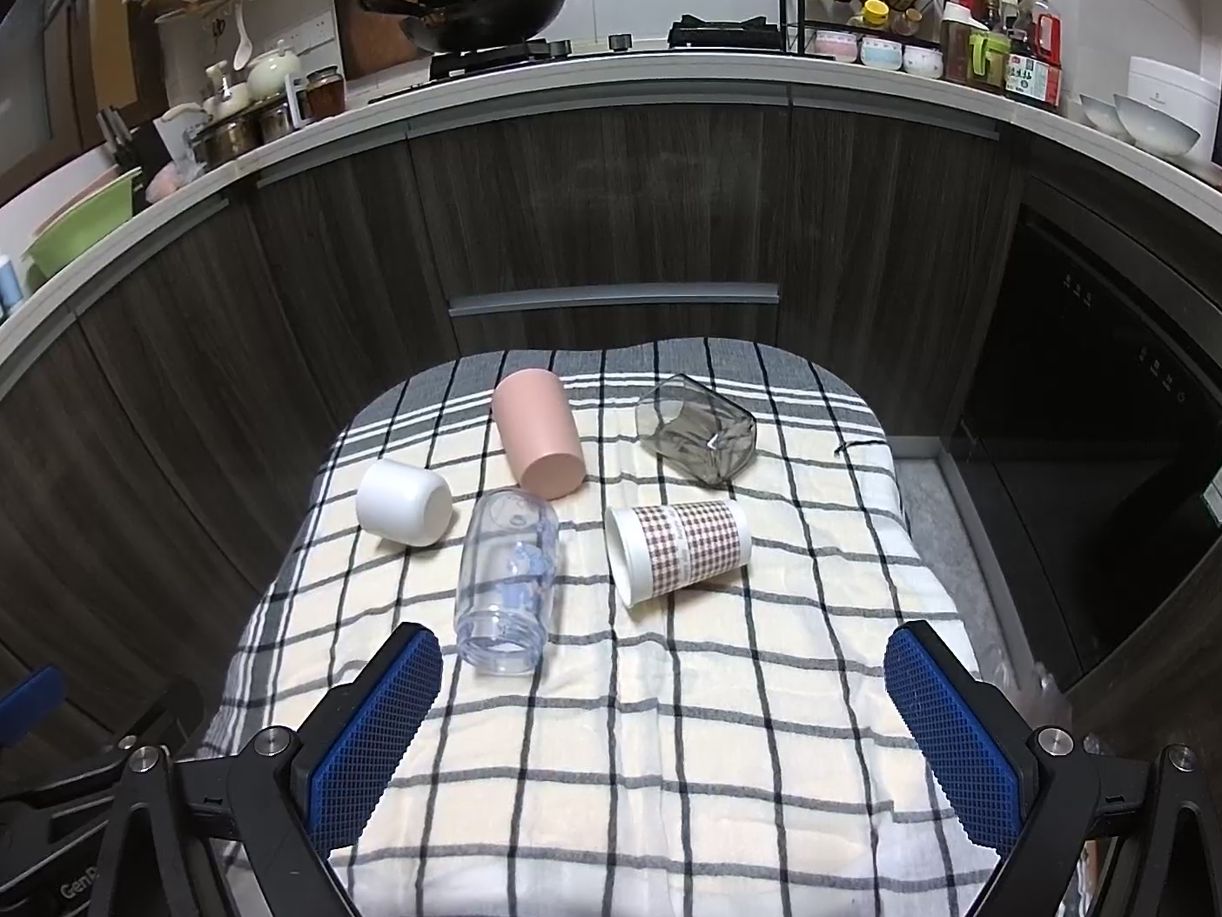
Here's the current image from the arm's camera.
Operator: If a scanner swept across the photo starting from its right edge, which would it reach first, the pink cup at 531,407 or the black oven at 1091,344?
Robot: the black oven
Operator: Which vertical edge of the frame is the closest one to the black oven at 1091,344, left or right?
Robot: right
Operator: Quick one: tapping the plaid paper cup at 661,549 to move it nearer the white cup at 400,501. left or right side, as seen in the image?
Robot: right
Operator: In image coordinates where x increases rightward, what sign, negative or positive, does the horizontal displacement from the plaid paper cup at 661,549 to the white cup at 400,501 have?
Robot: negative
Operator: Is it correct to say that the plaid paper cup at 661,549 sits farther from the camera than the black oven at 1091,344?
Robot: no
